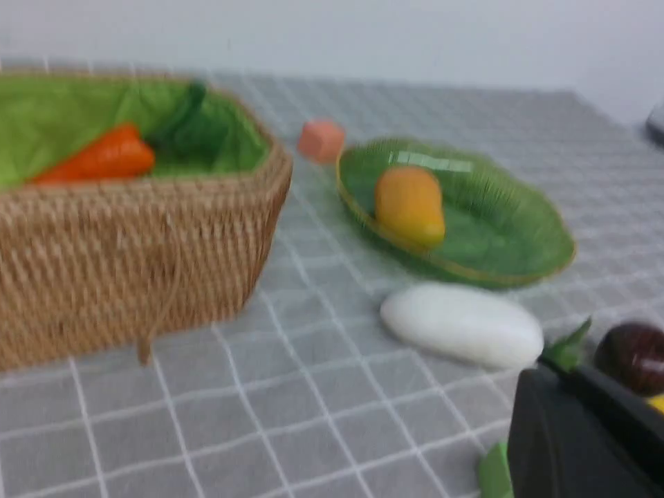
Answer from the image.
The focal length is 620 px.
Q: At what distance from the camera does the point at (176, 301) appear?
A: 40.9 cm
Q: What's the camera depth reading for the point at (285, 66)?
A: 85.4 cm
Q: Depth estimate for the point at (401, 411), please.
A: 43.2 cm
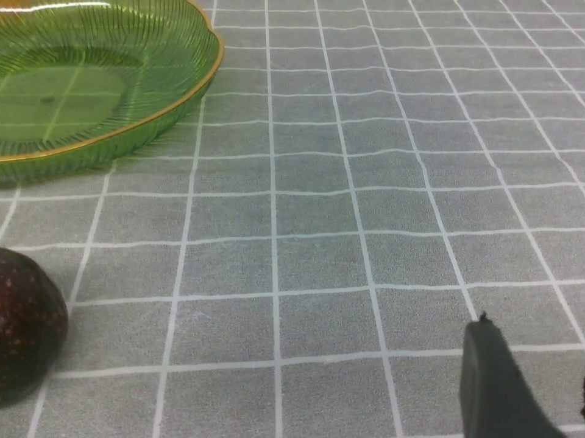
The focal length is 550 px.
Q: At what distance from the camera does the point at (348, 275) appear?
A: 28.1 cm
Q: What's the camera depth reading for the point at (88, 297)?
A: 27.3 cm
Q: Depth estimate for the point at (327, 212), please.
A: 31.7 cm
